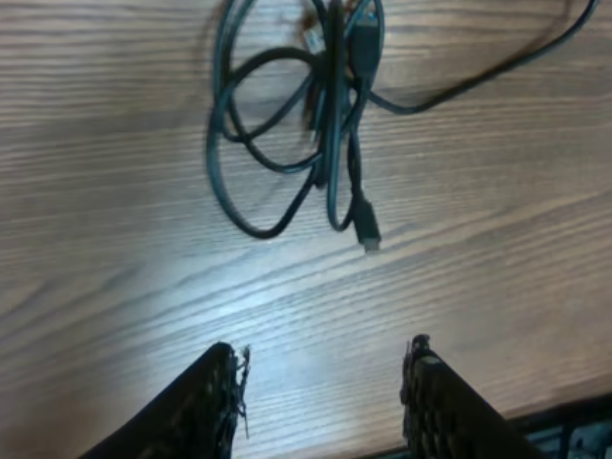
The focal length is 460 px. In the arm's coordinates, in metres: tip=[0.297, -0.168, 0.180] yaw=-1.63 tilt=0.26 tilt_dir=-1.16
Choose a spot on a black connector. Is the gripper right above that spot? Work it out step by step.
Black connector: at (365, 217)
Where the gripper would land: (252, 157)
Offset right in the image ≈ 0.071 m
Offset up in the image ≈ -0.042 m
Image right, in the arm's axes = (cos(yaw), sin(yaw)) = (cos(-1.63), sin(-1.63)) = (-0.059, -0.998)
Image up, in the arm's axes = (-sin(yaw), cos(yaw)) = (0.998, -0.059)
Move = offset right * image right + offset up * image up = 0.071 * (-0.059, -0.998) + (-0.042) * (0.998, -0.059) = (-0.046, -0.068) m
Target = tip + move = (0.297, -0.168) + (-0.046, -0.068) = (0.251, -0.236) m
Distance to move = sqrt((-0.046)^2 + (-0.068)^2) = 0.082 m
Lined up (within 0.02 m)? 0.082 >= 0.02, so no
